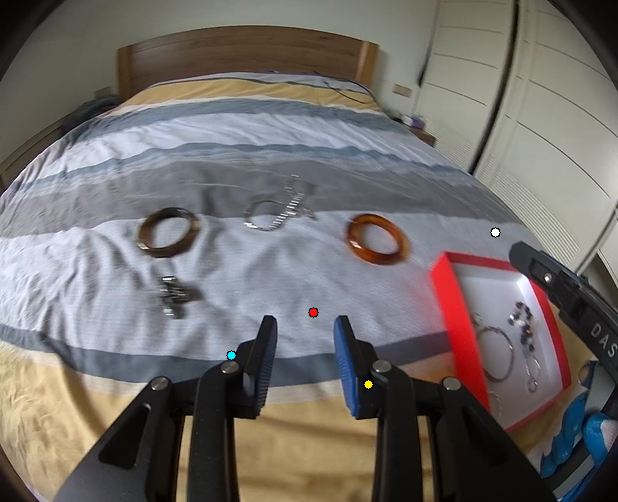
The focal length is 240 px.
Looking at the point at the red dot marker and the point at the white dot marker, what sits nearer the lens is the point at the red dot marker.
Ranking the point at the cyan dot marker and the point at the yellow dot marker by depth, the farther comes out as the point at the cyan dot marker.
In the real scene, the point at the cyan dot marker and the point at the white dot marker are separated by 0.48 m, point to point.
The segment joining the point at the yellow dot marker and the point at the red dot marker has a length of 0.13 m.
